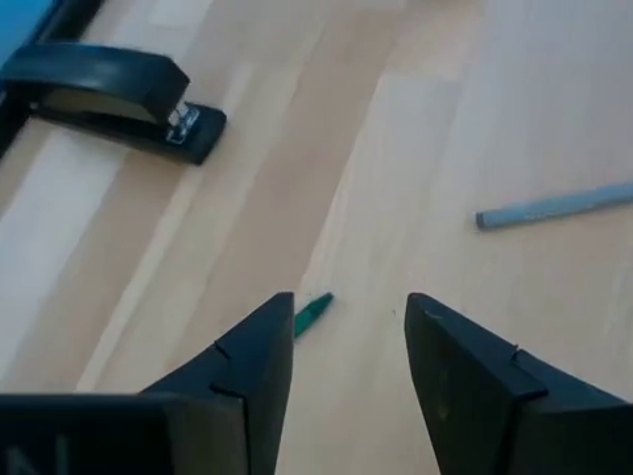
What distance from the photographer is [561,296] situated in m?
0.183

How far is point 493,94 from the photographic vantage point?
22.9 centimetres

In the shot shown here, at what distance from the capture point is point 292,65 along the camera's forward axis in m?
0.269

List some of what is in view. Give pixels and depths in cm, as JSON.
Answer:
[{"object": "black stapler", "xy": [107, 96], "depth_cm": 22.0}, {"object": "small green stick", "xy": [313, 314], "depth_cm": 20.1}]

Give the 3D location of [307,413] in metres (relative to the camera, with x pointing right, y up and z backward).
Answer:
(-0.004, -0.077, -0.187)

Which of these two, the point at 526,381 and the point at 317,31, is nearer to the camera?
the point at 526,381

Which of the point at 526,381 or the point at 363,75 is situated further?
the point at 363,75

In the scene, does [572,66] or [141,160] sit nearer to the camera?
[572,66]

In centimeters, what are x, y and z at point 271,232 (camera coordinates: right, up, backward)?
(-2.4, 0.2, -22.6)

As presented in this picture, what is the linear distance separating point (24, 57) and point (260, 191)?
172 mm

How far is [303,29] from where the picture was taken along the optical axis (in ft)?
0.915

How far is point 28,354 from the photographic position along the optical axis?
0.229m

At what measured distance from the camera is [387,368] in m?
0.187

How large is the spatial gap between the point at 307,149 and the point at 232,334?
17.5 centimetres

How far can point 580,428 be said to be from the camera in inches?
1.82

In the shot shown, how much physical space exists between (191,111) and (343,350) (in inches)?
6.36

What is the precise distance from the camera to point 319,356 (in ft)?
0.640

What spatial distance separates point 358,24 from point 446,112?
8.9cm
